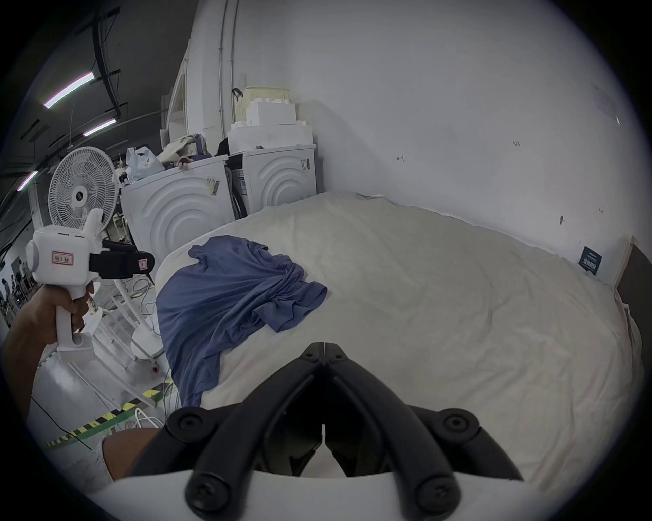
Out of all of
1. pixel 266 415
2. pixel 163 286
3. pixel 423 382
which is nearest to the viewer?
pixel 266 415

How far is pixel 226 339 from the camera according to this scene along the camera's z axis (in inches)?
11.76

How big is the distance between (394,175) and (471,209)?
48.8 centimetres

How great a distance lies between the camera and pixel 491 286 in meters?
0.371

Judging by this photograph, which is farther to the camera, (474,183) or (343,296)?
(474,183)

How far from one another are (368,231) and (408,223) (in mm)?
202

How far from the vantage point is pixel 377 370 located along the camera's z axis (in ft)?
0.838

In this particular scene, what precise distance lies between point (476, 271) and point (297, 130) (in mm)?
1290

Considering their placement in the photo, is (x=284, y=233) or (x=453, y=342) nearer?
(x=453, y=342)

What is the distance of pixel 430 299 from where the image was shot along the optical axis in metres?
0.367

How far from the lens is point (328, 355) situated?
9.0cm

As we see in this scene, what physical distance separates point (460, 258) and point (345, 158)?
3.456ft

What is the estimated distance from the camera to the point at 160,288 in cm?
46.8

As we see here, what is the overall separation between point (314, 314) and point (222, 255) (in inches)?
15.67

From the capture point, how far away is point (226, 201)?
0.902 meters

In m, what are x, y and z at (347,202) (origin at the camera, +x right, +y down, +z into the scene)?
(0.110, -0.304, 0.967)

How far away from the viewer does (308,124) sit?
128.0cm

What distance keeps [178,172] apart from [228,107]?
1224 millimetres

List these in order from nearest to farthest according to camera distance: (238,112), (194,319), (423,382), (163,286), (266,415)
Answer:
(266,415) < (423,382) < (194,319) < (163,286) < (238,112)

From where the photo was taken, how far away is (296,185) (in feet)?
3.988

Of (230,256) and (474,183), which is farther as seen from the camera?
(474,183)

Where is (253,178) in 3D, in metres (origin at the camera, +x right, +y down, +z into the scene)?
(-0.406, -0.461, 0.963)

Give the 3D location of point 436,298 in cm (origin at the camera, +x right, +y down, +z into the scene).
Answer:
(23.7, 8.1, 36.7)
